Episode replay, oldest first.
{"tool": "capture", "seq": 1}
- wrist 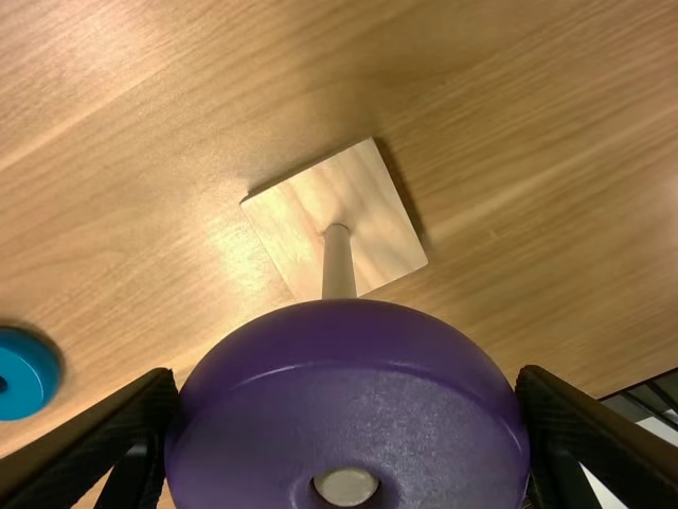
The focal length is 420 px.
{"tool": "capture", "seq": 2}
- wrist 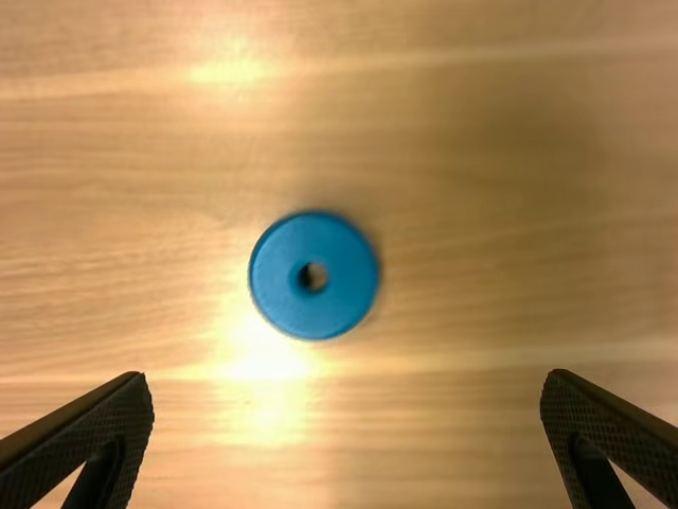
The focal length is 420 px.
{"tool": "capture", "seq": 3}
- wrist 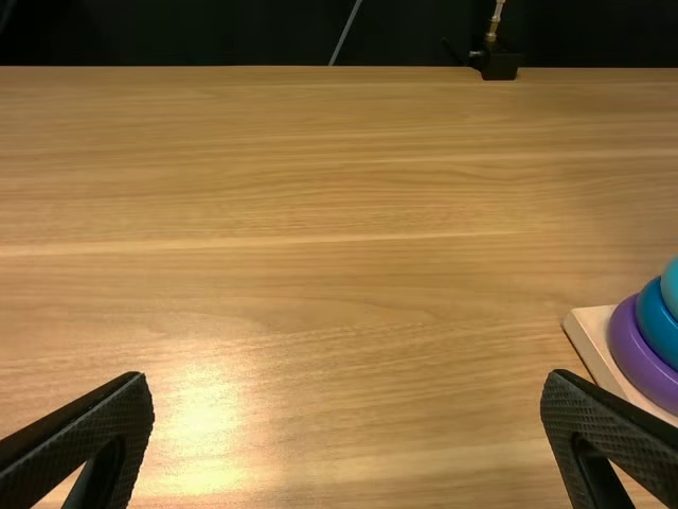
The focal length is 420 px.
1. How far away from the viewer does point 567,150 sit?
About 0.424 m.
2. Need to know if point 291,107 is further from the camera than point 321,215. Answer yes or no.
Yes.
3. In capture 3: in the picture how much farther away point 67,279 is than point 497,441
About 0.066 m.
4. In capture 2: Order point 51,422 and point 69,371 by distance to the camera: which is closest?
Point 51,422.
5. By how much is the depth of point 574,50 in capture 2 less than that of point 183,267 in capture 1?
0.053 m.
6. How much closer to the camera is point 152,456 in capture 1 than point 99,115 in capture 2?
0.149 m.
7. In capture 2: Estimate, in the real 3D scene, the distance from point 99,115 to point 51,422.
About 0.206 m.
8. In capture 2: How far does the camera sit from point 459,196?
About 0.224 m.
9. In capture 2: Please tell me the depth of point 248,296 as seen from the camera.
About 0.231 m.
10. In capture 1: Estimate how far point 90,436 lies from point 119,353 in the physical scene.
About 0.260 m.
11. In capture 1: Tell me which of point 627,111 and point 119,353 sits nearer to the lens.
Point 627,111.
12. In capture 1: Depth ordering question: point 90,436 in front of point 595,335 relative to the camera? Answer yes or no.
Yes.
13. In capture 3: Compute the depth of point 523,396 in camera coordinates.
About 0.226 m.
